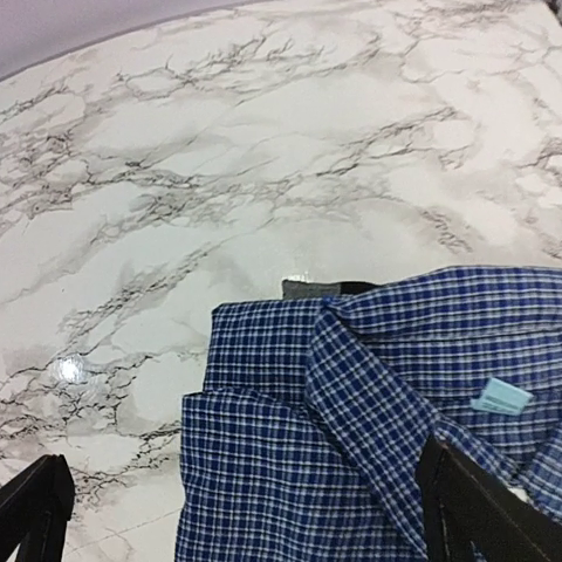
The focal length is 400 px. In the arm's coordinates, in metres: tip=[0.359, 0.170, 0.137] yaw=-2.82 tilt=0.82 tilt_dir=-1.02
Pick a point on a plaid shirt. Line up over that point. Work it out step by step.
Plaid shirt: pixel (315, 415)
Spot straight below the gripper: (279, 453)
Gap right in the image ~ 0.017 m
Gap up in the image ~ 0.016 m
Image right, in the arm's axes = (cos(yaw), sin(yaw)) = (cos(-2.82), sin(-2.82)) = (-0.949, -0.316)
Image up, in the arm's axes = (-sin(yaw), cos(yaw)) = (0.316, -0.949)
Move = gap right * image right + gap up * image up = 0.017 * (-0.949, -0.316) + 0.016 * (0.316, -0.949) = (-0.011, -0.021) m
Goal = tip + move = (0.359, 0.170) + (-0.011, -0.021) = (0.348, 0.149) m
Distance to move = sqrt((-0.011)**2 + (-0.021)**2) = 0.024 m
Lined up already (within 0.02 m)? 0.024 >= 0.02, so no
